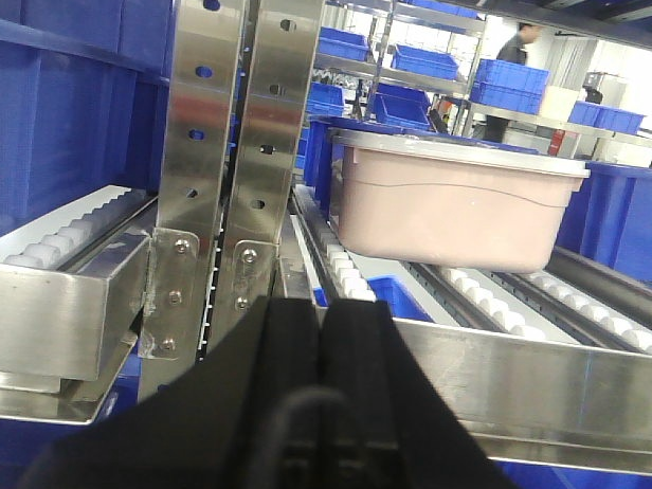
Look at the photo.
straight-line distance the spot at [329, 233] to the spot at [145, 132] (inches) ... 10.9
the spot at [87, 414] observed depth (inches) ... 13.3
depth order the spot at [84, 361] vs the spot at [3, 462] - farther ... spot at [3, 462]
closer to viewer the spot at [147, 264] vs the spot at [145, 132] ... spot at [147, 264]
distance between the spot at [147, 264] and the spot at [84, 361] (inches) ... 5.2
